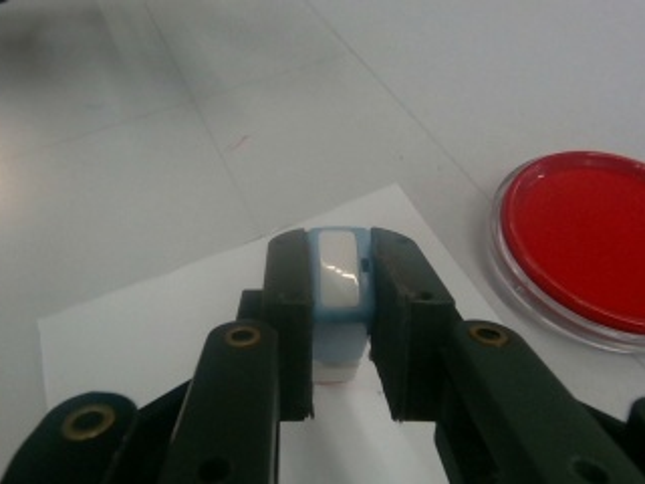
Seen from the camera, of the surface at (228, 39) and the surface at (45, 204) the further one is the surface at (228, 39).
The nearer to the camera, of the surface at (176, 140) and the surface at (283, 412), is the surface at (283, 412).
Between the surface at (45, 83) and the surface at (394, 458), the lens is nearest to the surface at (394, 458).
